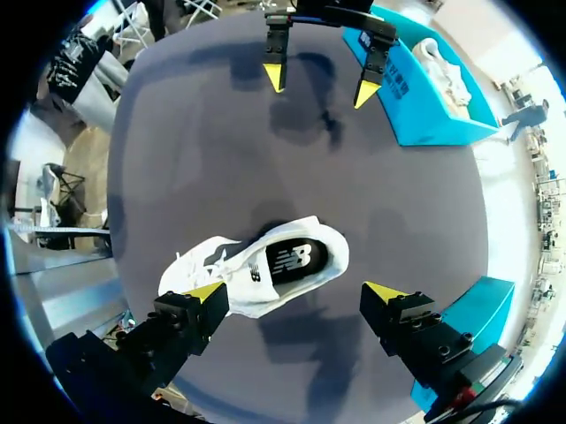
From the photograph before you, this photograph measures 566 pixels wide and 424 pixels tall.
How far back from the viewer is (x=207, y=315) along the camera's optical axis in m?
0.075

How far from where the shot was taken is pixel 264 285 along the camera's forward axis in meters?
0.182

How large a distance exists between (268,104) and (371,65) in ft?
0.693

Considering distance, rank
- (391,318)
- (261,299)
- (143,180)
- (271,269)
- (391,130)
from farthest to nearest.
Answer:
(391,130) > (143,180) > (271,269) > (261,299) > (391,318)

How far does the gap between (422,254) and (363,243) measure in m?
0.145

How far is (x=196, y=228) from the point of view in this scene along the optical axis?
0.900 feet

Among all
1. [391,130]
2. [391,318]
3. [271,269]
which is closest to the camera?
[391,318]

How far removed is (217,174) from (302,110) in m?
0.186

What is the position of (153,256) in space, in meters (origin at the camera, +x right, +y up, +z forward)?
(-0.260, -0.072, 0.263)

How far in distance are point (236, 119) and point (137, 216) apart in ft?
0.866

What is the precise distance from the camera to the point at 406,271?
30.3 cm

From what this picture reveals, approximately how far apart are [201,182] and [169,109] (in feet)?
0.650

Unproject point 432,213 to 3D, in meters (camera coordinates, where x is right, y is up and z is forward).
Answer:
(0.288, 0.008, 0.313)

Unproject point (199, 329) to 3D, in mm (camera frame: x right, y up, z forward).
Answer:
(-44, -51, 66)

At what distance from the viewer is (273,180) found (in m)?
0.288

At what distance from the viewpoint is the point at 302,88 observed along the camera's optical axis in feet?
0.979

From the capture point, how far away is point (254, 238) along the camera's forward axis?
0.282 meters

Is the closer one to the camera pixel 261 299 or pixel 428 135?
pixel 261 299

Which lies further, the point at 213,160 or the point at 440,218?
the point at 440,218

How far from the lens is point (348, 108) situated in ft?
0.999

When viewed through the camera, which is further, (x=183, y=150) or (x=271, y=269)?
(x=183, y=150)

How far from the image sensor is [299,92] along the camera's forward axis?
29.8 centimetres

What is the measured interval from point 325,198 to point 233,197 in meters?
0.145
